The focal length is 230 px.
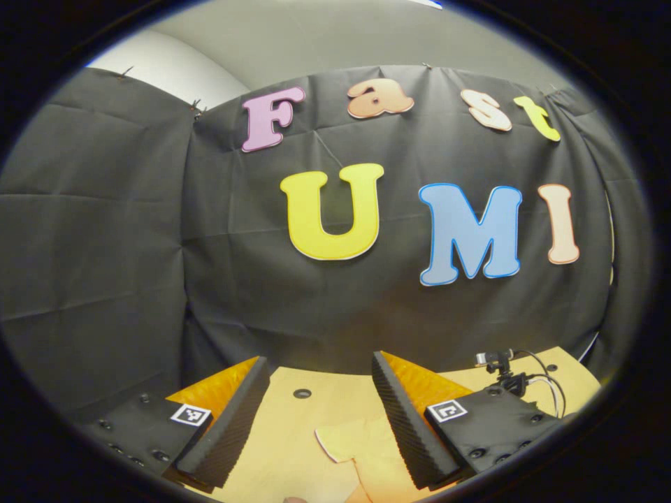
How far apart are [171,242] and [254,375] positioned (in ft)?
3.45

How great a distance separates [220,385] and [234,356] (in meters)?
0.95

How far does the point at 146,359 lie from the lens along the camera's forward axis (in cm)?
56.0

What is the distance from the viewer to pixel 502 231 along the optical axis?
61.7 centimetres

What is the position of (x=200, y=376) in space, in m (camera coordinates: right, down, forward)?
(-0.681, 0.736, 0.829)

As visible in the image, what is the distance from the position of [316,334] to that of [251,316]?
272 millimetres

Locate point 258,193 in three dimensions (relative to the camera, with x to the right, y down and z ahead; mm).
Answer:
(-299, -265, 821)

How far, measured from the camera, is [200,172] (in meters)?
0.90

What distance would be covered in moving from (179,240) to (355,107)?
3.527 feet

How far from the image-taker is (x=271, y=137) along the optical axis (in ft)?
2.85

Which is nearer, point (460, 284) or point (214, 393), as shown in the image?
point (214, 393)

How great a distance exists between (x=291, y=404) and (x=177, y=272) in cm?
81.8

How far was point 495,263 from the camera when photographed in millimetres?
628

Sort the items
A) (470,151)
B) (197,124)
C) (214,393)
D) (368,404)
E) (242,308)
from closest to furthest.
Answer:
1. (214,393)
2. (368,404)
3. (470,151)
4. (242,308)
5. (197,124)

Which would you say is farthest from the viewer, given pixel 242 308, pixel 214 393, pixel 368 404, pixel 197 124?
pixel 197 124

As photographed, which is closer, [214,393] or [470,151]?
[214,393]

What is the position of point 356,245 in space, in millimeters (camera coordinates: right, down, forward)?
(71, -22, 734)

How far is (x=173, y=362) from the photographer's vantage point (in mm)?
692

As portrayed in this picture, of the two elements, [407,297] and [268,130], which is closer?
[407,297]

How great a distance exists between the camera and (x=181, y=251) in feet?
2.98

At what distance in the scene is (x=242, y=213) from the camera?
829 mm

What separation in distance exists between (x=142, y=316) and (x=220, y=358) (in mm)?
426

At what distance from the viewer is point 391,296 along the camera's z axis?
2.301 feet
